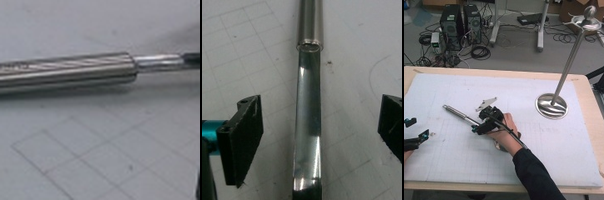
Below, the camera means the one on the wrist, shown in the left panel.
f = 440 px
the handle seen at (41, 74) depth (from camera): 23.9 centimeters
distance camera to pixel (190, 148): 22.2 centimeters
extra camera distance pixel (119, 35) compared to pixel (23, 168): 13.1 centimeters
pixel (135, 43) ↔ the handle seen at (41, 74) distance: 9.6 centimeters
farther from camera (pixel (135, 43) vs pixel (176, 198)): pixel (135, 43)
